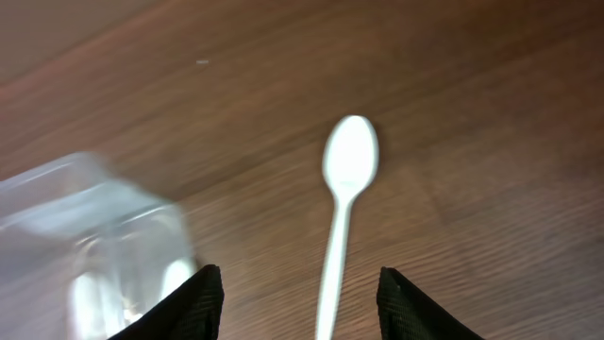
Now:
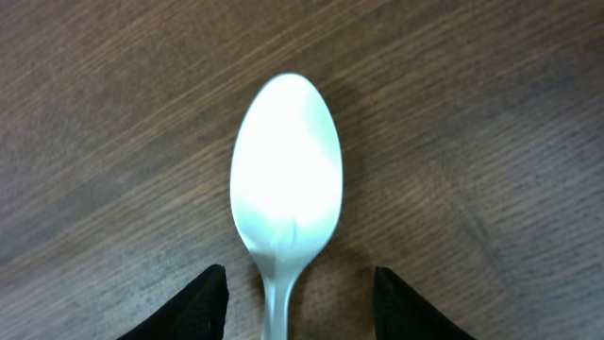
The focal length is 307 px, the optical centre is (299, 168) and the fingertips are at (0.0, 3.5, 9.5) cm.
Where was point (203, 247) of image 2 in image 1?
[305, 188]
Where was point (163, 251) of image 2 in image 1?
[286, 189]
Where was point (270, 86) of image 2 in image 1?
[348, 119]
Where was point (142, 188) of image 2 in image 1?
[276, 160]
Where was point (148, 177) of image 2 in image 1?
[279, 155]
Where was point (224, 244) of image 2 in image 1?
[316, 187]
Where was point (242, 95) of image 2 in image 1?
[331, 122]
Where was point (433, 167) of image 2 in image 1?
[413, 161]
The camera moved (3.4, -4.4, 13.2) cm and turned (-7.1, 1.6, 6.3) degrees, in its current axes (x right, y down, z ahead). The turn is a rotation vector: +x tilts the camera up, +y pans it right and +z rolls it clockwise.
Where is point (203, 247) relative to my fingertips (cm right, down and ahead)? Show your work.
In image 1: (305, 188)
Lens distortion: small
Without the rotation = (305, 188) rotated by (7.1, -1.6, -6.3) degrees = (296, 150)
Disparity in y = 150 - 247 = -97 px
Pixels from centre = 150 - 168 = -18 px
Depth = (focal length · move down - pixels from centre · move ahead) / disparity = (307 · (-4.4) - (-18) · 13.2) / (-97) = (-1350.8 - (-237.6)) / (-97) = -1113.2 / (-97) = 11.5 cm
Right of the camera = (x - centre x) · depth / focal length = (203 - 299) · 11.5 / 307 = -3.6 cm
Down from the camera = (y - centre y) · depth / focal length = (247 - 168) · 11.5 / 307 = 3.0 cm
From the fingertips = (right, down, depth) - fingertips = (-3.6, 3.0, 11.5) - (0.0, 3.5, 9.5) = (-3.6, -0.5, 2.0) cm
Between the fingers? no
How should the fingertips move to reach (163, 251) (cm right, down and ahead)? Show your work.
In image 1: (286, 189)
Lens distortion: small
Without the rotation = (286, 189) rotated by (7.1, -1.6, -6.3) degrees = (278, 153)
Disparity in x = 278 - 163 = 115 px
Pixels from centre = 278 - 299 = -21 px
Depth = (focal length · move right - pixels from centre · move ahead) / disparity = (307 · 3.4 - (-21) · 13.2) / 115 = (1043.8 - (-277.2)) / 115 = 1321 / 115 = 11.5 cm
Right of the camera = (x - centre x) · depth / focal length = (163 - 299) · 11.5 / 307 = -5.1 cm
Down from the camera = (y - centre y) · depth / focal length = (251 - 168) · 11.5 / 307 = 3.1 cm
From the fingertips = (right, down, depth) - fingertips = (-5.1, 3.1, 11.5) - (0.0, 3.5, 9.5) = (-5.1, -0.4, 2.0) cm
Between the fingers? no
